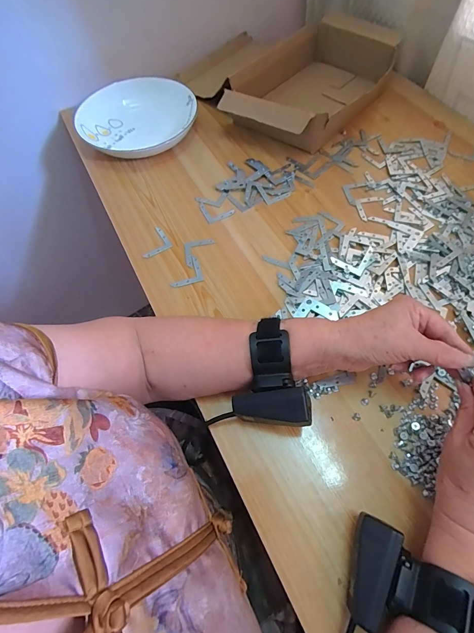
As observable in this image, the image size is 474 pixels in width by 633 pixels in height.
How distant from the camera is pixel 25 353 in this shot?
212mm

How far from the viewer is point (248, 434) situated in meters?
0.320

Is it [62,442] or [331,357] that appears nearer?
[62,442]

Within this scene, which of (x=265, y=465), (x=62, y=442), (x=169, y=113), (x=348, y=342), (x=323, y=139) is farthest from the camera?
(x=169, y=113)

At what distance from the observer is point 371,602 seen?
0.764 ft

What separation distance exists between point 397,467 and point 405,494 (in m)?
0.022

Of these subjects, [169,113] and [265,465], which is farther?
[169,113]

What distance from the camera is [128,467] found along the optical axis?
0.194 metres

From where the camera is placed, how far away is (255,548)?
39.3 centimetres

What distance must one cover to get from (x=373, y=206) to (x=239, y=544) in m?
0.476

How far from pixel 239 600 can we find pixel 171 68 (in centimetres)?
99.0

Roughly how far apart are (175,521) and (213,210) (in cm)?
39.0

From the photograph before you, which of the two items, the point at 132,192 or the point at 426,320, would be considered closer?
the point at 426,320

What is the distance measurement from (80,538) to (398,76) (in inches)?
33.25

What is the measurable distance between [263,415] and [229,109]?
1.511 ft

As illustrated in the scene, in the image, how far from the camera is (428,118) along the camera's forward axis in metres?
0.560

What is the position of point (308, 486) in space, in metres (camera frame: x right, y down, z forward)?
(0.067, 0.157, 0.296)

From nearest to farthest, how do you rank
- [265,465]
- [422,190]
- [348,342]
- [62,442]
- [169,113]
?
[62,442]
[348,342]
[265,465]
[422,190]
[169,113]

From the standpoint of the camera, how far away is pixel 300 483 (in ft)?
0.976

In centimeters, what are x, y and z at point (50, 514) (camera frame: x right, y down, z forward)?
(-8.7, 9.3, 15.3)

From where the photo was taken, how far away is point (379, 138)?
1.741 ft

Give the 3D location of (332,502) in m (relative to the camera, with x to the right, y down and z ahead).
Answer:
(0.087, 0.168, 0.289)

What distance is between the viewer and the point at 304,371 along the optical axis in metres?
0.301
